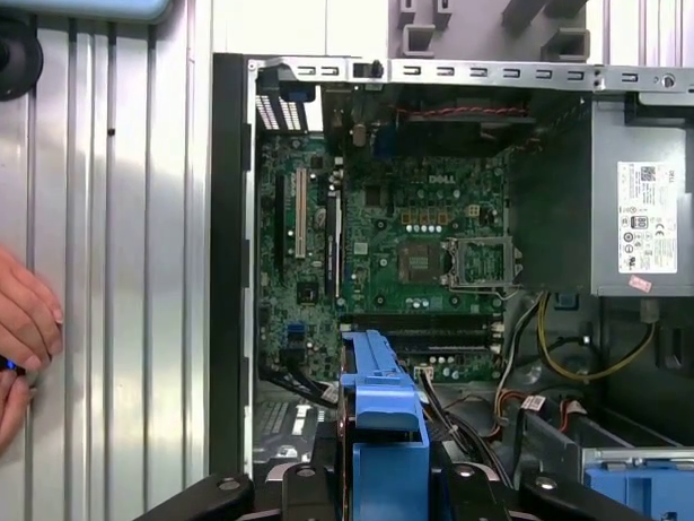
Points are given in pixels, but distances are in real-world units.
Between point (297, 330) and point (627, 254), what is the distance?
284 mm

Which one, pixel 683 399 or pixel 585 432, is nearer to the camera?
pixel 683 399

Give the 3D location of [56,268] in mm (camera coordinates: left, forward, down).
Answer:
(298, 456, 8)

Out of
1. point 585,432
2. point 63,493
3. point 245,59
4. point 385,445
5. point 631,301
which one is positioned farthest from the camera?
point 63,493

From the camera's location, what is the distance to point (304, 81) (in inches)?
11.56

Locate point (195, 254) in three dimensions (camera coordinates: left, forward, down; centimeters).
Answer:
(15.5, 46.1, -0.6)

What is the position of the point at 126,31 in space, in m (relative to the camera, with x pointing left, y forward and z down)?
(0.228, 0.466, -0.238)

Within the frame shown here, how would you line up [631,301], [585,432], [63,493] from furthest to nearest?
[63,493]
[631,301]
[585,432]

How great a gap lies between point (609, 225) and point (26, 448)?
572mm

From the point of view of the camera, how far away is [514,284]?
423 millimetres

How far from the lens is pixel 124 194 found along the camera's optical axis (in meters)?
0.462

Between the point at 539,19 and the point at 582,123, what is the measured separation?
0.214 meters

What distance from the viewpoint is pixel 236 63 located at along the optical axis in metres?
0.290

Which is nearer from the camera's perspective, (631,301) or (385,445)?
(385,445)

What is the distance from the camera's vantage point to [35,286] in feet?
1.437

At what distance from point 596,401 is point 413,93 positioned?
0.338m

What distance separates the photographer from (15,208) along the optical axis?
0.456 m

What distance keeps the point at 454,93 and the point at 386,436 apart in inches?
9.65

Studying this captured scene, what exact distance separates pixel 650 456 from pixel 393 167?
12.47 inches

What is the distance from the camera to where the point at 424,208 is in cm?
45.0

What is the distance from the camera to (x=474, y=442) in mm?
382

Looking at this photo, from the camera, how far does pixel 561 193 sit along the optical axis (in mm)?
352

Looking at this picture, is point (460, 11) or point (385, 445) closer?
point (385, 445)
